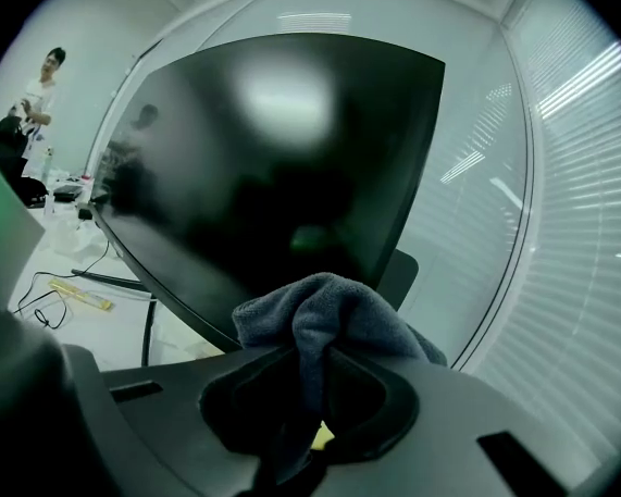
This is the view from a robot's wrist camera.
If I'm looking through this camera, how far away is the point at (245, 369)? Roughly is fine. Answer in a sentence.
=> Looking through the camera, the point at (245, 369) is about 0.06 m away.
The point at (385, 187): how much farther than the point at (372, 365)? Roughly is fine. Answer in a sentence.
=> Compared with the point at (372, 365), the point at (385, 187) is farther from the lens by 0.04 m.
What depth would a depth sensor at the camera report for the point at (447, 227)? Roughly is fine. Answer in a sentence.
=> By my estimate, the point at (447, 227) is 0.25 m from the camera.
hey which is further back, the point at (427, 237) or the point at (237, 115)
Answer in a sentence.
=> Between the point at (427, 237) and the point at (237, 115), the object deeper in the scene is the point at (427, 237).
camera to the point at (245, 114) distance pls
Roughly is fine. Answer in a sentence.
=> The point at (245, 114) is at a depth of 0.12 m.
